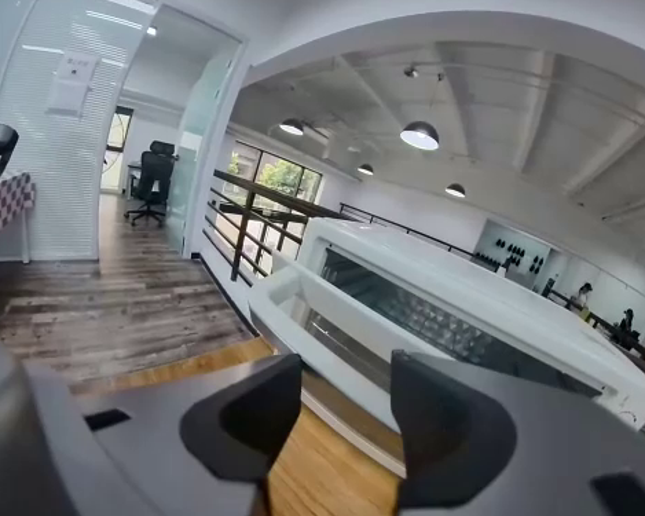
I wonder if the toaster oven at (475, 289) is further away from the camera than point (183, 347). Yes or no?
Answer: no
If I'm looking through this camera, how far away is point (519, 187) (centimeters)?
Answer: It's about 402.5cm away.
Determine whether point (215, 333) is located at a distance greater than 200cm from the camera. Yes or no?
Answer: no
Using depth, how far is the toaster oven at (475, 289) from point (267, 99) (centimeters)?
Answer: My estimate is 570.1cm.
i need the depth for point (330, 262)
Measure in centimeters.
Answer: That's 24.1cm.
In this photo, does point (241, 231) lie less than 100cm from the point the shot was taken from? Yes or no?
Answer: no
